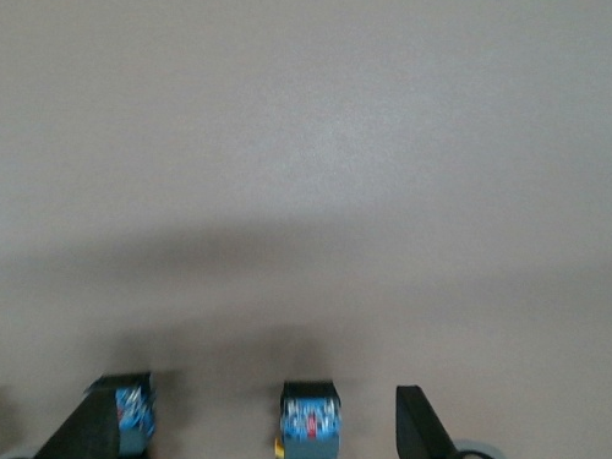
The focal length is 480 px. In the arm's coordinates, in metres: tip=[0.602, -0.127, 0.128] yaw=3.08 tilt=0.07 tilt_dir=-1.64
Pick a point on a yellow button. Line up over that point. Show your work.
Yellow button: at (309, 441)
Going straight down, the gripper lands at: (269, 307)
Gap right in the picture ≈ 0.024 m
Gap up in the picture ≈ -0.074 m
Picture right, in the arm's axes = (cos(yaw), sin(yaw)) = (cos(3.08), sin(3.08)) = (-0.998, 0.062)
Picture up, in the arm's axes = (-sin(yaw), cos(yaw)) = (-0.062, -0.998)
Move = gap right × picture right + gap up × picture up = 0.024 × (-0.998, 0.062) + (-0.074) × (-0.062, -0.998) = (-0.019, 0.075) m
New position = tip + move = (0.602, -0.127) + (-0.019, 0.075) = (0.583, -0.052) m
Distance to move = √((-0.019)² + 0.075²) = 0.077 m
Lined up to begin with (within 0.02 m)? 0.077 ≥ 0.02, so no
